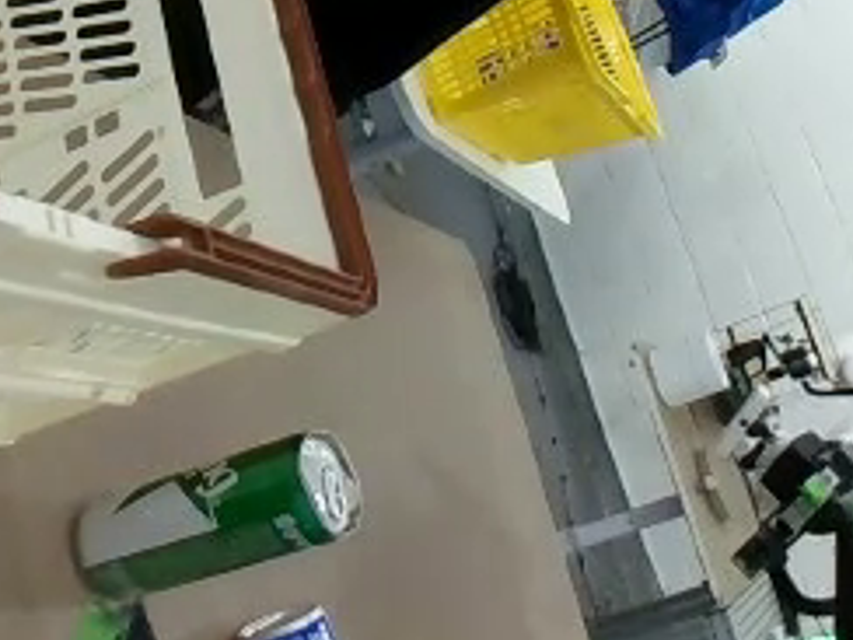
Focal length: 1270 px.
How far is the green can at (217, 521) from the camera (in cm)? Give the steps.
Physical span ≈ 4.7 cm
Edges: (202, 469), (230, 566)
Span in the image = √((230 - 202)² + (566 - 469)²) = 101 px
Depth = focal length × physical span / span in the image = 1270 × 4.7 / 101 = 59.1 cm
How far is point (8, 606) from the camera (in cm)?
51.8
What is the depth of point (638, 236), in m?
4.761
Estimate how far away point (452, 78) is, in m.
1.403
